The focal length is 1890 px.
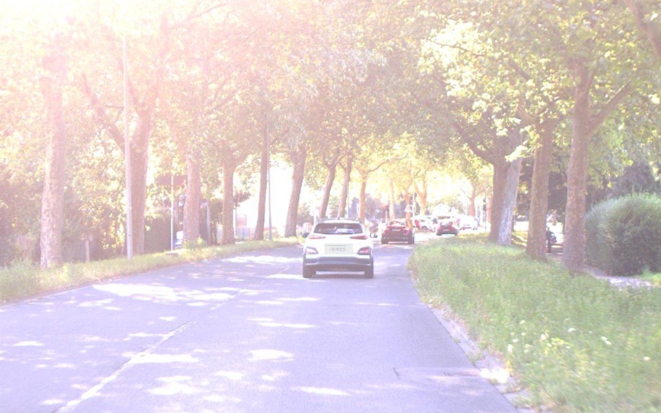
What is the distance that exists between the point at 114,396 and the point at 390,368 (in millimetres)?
4304

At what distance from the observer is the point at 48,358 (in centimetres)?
2074

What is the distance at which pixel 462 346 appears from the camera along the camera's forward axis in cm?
2310

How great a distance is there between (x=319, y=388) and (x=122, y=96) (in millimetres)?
46907

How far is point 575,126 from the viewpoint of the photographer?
180 feet

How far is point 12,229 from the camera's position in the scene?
6735 cm

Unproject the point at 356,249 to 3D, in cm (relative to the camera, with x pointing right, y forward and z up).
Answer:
(66, 4743, -107)

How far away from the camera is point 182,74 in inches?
2637

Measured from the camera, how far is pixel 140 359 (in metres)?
20.8

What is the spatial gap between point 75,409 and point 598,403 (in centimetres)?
422

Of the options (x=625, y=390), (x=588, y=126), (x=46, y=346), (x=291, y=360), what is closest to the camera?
(x=625, y=390)

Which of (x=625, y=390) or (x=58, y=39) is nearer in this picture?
(x=625, y=390)

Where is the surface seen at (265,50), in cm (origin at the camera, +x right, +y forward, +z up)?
(-246, 7134, 583)

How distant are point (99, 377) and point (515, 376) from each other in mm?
4107

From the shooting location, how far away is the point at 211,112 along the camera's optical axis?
71.0 metres

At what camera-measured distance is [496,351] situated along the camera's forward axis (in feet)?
71.8

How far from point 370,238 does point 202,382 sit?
29780 mm

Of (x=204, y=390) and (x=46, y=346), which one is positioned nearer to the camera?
(x=204, y=390)

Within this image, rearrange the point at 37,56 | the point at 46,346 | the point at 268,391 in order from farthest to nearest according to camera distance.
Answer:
the point at 37,56
the point at 46,346
the point at 268,391

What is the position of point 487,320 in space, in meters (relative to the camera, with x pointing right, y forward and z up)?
(2.08, 25.05, -1.50)

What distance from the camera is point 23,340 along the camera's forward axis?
77.3 ft

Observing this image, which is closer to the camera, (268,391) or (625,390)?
(625,390)

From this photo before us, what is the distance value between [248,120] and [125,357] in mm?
57615
